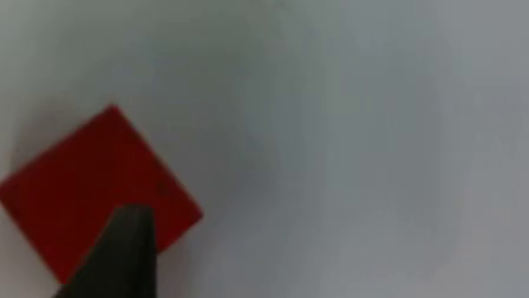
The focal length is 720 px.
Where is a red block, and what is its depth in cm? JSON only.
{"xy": [97, 190], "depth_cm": 23.1}
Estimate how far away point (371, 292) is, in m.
0.28
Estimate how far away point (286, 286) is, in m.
0.28
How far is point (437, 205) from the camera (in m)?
0.30
